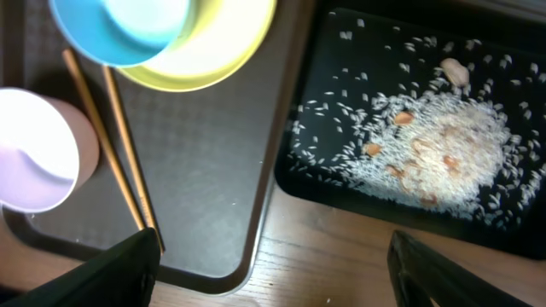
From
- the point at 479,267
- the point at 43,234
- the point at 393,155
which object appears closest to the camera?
the point at 393,155

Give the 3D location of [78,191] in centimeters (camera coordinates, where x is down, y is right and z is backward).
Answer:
(4.5, -22.1, -31.7)

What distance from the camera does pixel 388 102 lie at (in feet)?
0.876

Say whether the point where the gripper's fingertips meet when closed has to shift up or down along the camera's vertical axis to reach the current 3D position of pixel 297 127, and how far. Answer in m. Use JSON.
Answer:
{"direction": "up", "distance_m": 0.060}

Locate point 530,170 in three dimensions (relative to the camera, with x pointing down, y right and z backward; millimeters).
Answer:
(18, 254, -269)

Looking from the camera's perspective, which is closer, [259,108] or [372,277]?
[259,108]

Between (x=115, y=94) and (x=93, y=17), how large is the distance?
72 mm

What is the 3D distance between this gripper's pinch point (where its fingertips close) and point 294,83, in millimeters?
193

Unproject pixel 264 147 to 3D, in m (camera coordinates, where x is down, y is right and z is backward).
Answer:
(-0.004, -0.007, -0.287)

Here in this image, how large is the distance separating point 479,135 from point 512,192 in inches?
2.84

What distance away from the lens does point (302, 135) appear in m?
0.282

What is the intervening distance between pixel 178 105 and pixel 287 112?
0.114 metres

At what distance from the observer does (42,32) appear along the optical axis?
0.927 ft

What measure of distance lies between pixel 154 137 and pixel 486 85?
0.331m

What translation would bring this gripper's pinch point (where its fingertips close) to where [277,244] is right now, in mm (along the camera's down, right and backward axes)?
(69, 8, -219)

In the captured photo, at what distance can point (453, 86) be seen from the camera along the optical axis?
258 millimetres

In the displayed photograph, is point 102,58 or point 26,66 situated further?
point 26,66

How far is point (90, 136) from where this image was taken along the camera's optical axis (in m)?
0.283

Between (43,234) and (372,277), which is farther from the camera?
(43,234)

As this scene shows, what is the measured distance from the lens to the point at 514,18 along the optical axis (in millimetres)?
241

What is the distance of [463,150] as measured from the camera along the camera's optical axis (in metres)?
0.264

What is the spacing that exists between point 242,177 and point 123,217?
15.0cm

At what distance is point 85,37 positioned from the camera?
0.787 ft

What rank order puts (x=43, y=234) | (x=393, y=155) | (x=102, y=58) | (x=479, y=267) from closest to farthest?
1. (x=102, y=58)
2. (x=393, y=155)
3. (x=479, y=267)
4. (x=43, y=234)

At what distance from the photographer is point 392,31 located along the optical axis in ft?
0.835

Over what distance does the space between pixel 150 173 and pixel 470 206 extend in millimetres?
339

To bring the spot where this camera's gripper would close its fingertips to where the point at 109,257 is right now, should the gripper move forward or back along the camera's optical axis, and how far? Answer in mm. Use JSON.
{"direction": "back", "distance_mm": 23}
